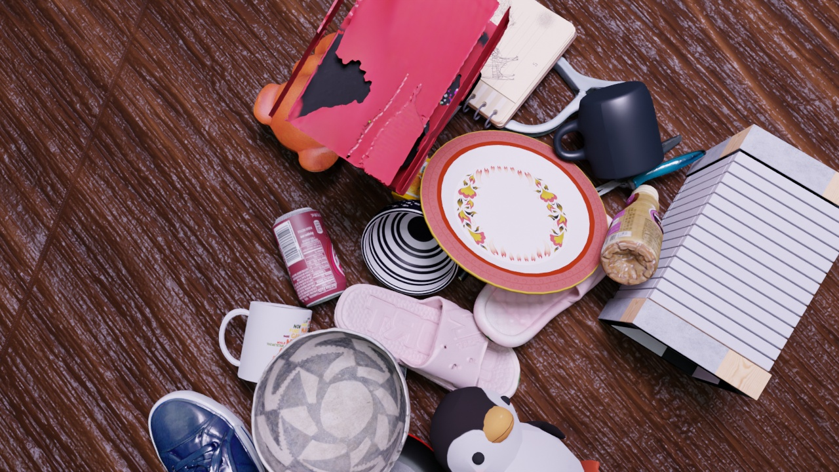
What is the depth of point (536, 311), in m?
0.696
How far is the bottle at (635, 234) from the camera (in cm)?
69.6
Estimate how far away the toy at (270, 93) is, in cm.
76.1
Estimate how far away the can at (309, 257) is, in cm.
75.0
